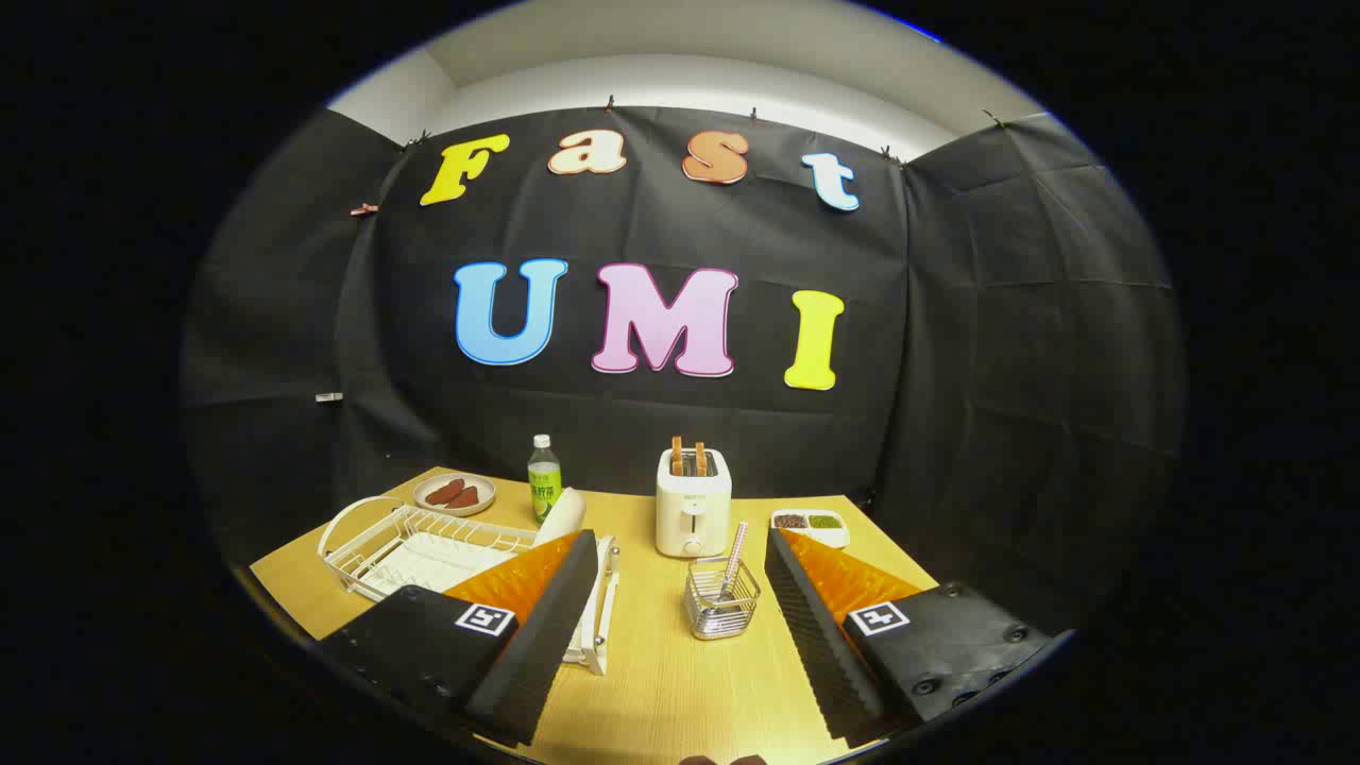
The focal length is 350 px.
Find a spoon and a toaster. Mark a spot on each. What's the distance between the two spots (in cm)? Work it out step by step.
Spoon: at (733, 558), depth ≈ 39.1 cm
Toaster: at (693, 499), depth ≈ 50.6 cm
Difference in the image plane ≈ 7.3 cm
Depth difference = 50.6 - 39.1 = 11.5 cm
Straight-line distance = √(difference in the image plane² + depth difference²) = √(7.3² + 11.5²) = 13.6 cm
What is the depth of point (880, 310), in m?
0.932
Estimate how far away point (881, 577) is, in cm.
8.8
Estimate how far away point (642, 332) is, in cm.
83.0
